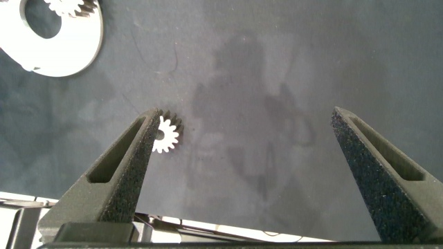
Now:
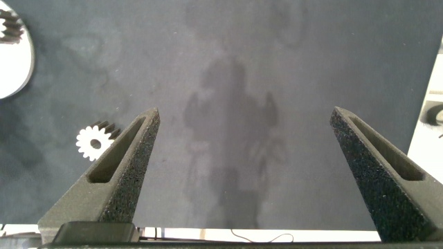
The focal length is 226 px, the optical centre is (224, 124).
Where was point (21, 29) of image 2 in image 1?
[95, 2]
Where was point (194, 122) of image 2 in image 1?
[262, 122]
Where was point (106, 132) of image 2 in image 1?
[171, 124]
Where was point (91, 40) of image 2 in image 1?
[166, 21]
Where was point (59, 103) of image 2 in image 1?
[122, 86]
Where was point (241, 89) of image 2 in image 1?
[321, 93]
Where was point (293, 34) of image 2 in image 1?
[394, 36]
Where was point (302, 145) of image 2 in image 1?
hidden
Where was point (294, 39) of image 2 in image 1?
[395, 42]
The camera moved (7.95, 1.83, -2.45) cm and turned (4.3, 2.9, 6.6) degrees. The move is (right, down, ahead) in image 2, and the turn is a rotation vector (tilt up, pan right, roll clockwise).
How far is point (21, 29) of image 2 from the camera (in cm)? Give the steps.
Same point in image 1: (95, 2)
Lens distortion: small
With the camera's turn undone = (95, 2) rotated by (-4.3, -2.9, -6.6) degrees = (72, 36)
Shift in x = 72 - 21 = 51 px
Pixels from centre = 72 - 224 = -152 px
Depth = (focal length × move right - pixels from centre × move ahead) / shift = (226 × 7.95 - (-152) × (-2.45)) / 51 = (1796.7 - 372.4) / 51 = 1424.3 / 51 = 27.9 cm
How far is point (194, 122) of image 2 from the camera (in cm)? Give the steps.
Same point in image 1: (262, 122)
Lens distortion: small
With the camera's turn undone = (262, 122) rotated by (-4.3, -2.9, -6.6) degrees = (251, 135)
Shift in x = 251 - 194 = 57 px
Pixels from centre = 251 - 224 = 27 px
Depth = (focal length × move right - pixels from centre × move ahead) / shift = (226 × 7.95 - 27 × (-2.45)) / 57 = (1796.7 - (-66.15)) / 57 = 1862.85 / 57 = 32.7 cm
